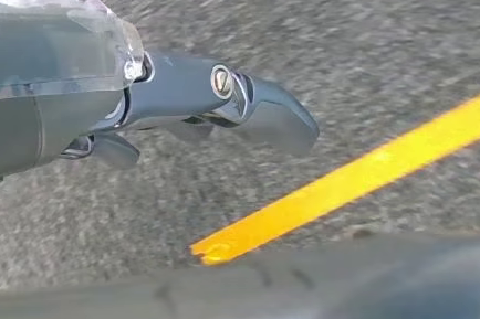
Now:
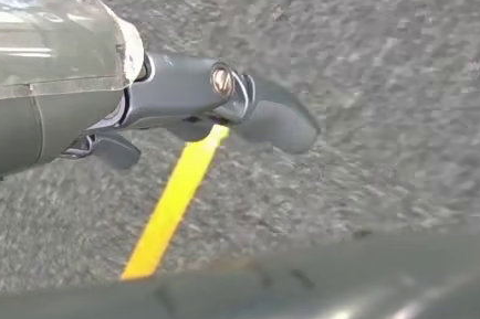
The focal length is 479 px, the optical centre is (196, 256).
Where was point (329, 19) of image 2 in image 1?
out of view
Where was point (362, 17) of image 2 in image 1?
out of view
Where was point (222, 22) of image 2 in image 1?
out of view
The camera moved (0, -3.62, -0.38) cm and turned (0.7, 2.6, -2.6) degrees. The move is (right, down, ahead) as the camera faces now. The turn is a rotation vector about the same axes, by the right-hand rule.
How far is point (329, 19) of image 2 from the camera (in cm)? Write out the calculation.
In image 1: out of view, so can't triangulate
Depth: about 53.2 cm
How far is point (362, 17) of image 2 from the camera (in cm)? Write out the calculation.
In image 1: out of view, so can't triangulate
Depth: about 52.1 cm
